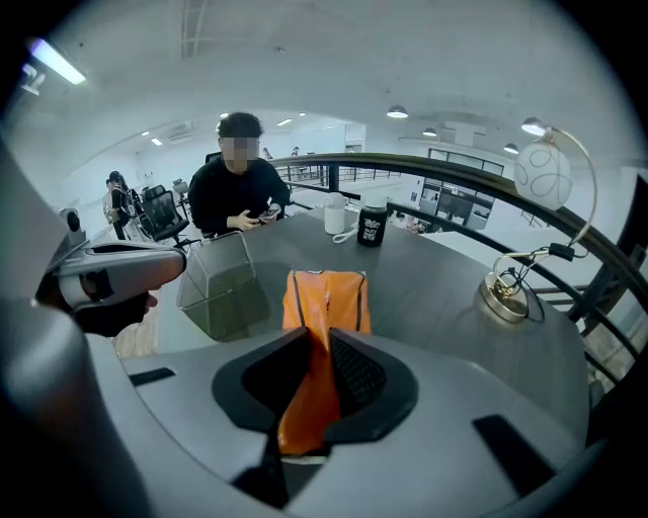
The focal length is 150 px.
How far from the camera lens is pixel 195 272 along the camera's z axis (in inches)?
11.23

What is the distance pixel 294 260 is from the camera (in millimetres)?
412

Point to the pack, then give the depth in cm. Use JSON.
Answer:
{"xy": [325, 301], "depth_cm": 12.1}

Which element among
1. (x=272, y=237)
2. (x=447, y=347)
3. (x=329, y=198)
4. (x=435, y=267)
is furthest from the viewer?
(x=272, y=237)

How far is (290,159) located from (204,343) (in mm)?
1275

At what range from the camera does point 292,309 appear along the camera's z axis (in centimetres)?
12.2

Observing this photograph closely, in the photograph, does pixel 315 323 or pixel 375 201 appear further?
pixel 375 201

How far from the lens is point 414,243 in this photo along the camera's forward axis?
1.521 feet

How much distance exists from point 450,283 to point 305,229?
1.603ft

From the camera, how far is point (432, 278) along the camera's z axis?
1.084 ft

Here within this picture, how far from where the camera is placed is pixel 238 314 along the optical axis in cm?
23.0

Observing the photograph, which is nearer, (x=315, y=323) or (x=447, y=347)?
(x=315, y=323)

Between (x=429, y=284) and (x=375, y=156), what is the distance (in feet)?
1.941

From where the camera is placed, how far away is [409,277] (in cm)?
34.0

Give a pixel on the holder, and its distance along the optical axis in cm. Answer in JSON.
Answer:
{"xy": [218, 283], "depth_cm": 34.5}

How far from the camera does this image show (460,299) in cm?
26.9

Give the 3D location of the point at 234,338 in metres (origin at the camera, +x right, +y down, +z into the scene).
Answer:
(-0.157, 0.149, 0.232)

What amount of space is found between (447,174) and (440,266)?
1.118 ft

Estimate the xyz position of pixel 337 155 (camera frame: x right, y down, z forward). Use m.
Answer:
(0.086, -0.555, 0.760)
